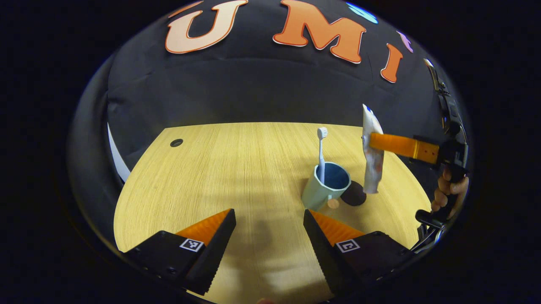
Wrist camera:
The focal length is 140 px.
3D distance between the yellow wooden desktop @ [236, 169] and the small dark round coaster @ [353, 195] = 13.4 in
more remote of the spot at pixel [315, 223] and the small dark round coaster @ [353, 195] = The small dark round coaster @ [353, 195]
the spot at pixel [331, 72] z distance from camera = 16.1 in
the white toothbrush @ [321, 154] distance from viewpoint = 9.2 in
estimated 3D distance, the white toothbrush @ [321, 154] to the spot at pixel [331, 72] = 17.5 in
